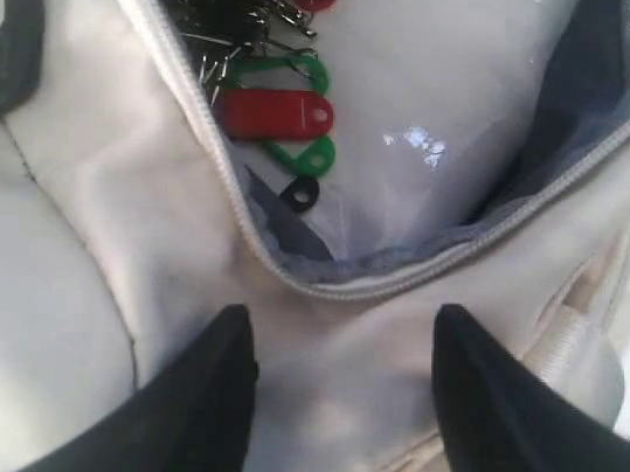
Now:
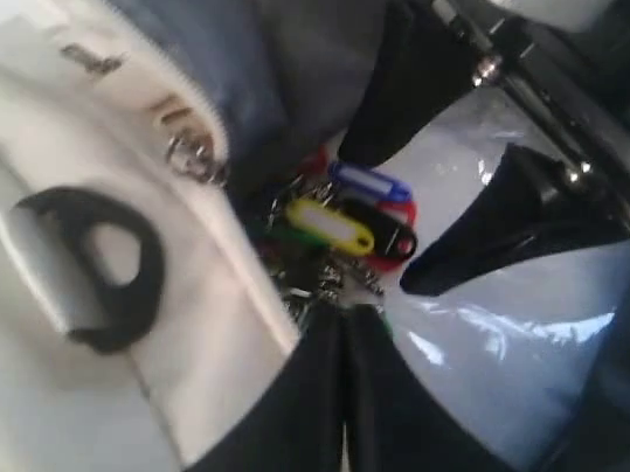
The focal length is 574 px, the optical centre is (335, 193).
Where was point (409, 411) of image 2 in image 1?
on the gripper
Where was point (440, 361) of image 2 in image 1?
[386, 91]
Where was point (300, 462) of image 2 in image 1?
on the gripper
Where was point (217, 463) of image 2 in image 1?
on the gripper
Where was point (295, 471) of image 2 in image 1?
on the gripper
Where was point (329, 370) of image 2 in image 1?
on the gripper
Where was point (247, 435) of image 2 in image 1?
on the gripper
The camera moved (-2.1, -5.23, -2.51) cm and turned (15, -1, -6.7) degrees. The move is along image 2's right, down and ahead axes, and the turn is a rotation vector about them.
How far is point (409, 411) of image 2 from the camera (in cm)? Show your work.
In image 1: it moves with the camera, so can't triangulate
Estimated depth ≈ 7.8 cm
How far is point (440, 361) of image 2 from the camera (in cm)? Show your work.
In image 1: (386, 91)
Lens distortion: small
With the camera's turn undone = (386, 91) rotated by (-15, 1, 6.7) degrees = (398, 249)
Disparity in y = 249 - 361 = -112 px
Pixels from centre = 249 - 193 = 56 px
Depth = (focal length * move down - pixels from centre * move ahead) / disparity = (574 * (-5.23) - 56 * (-2.51)) / (-112) = (-3002.02 - (-140.56)) / (-112) = -2861.46 / (-112) = 25.5 cm
